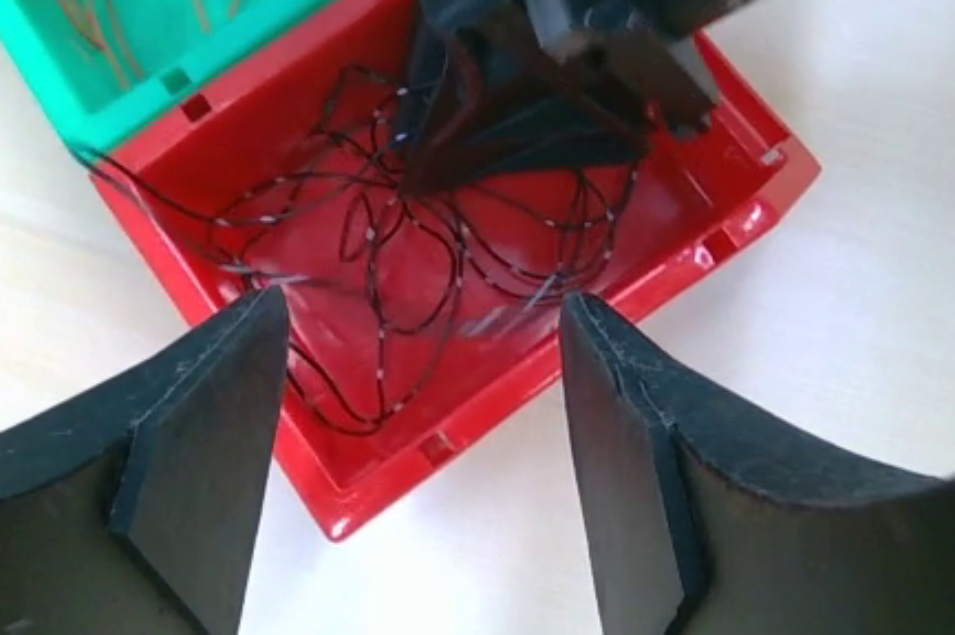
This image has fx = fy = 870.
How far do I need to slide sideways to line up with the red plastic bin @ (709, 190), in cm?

9 centimeters to the right

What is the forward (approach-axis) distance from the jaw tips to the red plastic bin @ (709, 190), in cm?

11 centimeters

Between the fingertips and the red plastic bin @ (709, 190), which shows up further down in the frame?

the fingertips

